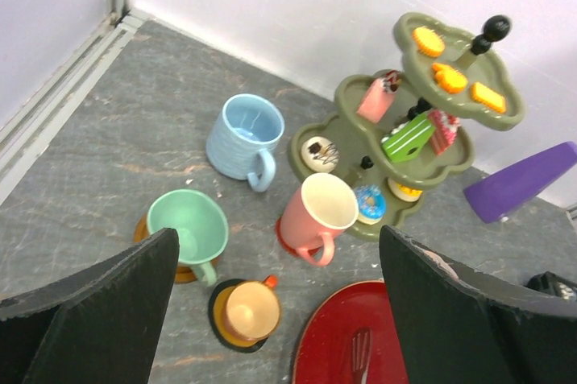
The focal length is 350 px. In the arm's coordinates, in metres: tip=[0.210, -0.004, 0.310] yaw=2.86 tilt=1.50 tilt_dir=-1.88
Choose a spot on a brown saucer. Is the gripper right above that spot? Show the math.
Brown saucer: at (184, 277)
Where the gripper would land: (174, 356)
Error right in the picture ~ -0.003 m
Error up in the picture ~ 0.087 m
Picture right, in the arm's axes = (cos(yaw), sin(yaw)) = (cos(2.86), sin(2.86)) = (-0.961, 0.278)
Picture up, in the arm's axes = (-sin(yaw), cos(yaw)) = (-0.278, -0.961)
Move = error right * picture right + error up * picture up = -0.003 * (-0.961, 0.278) + 0.087 * (-0.278, -0.961) = (-0.021, -0.084) m
Goal = tip + move = (0.210, -0.004) + (-0.021, -0.084) = (0.189, -0.088) m
Length of the move = sqrt((-0.021)**2 + (-0.084)**2) = 0.087 m
Lined up (within 0.02 m)? 0.087 >= 0.02, so no
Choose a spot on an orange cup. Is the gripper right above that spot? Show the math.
Orange cup: at (251, 315)
Where the gripper would land: (174, 356)
Error right in the picture ~ 0.068 m
Error up in the picture ~ 0.036 m
Picture right, in the arm's axes = (cos(yaw), sin(yaw)) = (cos(2.86), sin(2.86)) = (-0.961, 0.278)
Picture up, in the arm's axes = (-sin(yaw), cos(yaw)) = (-0.278, -0.961)
Move = error right * picture right + error up * picture up = 0.068 * (-0.961, 0.278) + 0.036 * (-0.278, -0.961) = (-0.075, -0.016) m
Goal = tip + move = (0.210, -0.004) + (-0.075, -0.016) = (0.135, -0.020) m
Length of the move = sqrt((-0.075)**2 + (-0.016)**2) = 0.077 m
Lined up (within 0.02 m)? 0.077 >= 0.02, so no
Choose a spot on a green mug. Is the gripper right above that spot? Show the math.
Green mug: at (184, 211)
Where the gripper would land: (174, 356)
Error right in the picture ~ -0.020 m (measured in the arm's xy plane; from this camera angle, the point appears right of the landing spot)
Error up in the picture ~ 0.158 m
Picture right, in the arm's axes = (cos(yaw), sin(yaw)) = (cos(2.86), sin(2.86)) = (-0.961, 0.278)
Picture up, in the arm's axes = (-sin(yaw), cos(yaw)) = (-0.278, -0.961)
Move = error right * picture right + error up * picture up = -0.020 * (-0.961, 0.278) + 0.158 * (-0.278, -0.961) = (-0.025, -0.157) m
Goal = tip + move = (0.210, -0.004) + (-0.025, -0.157) = (0.185, -0.161) m
Length of the move = sqrt((-0.025)**2 + (-0.157)**2) = 0.159 m
Lined up (within 0.02 m)? 0.159 >= 0.02, so no
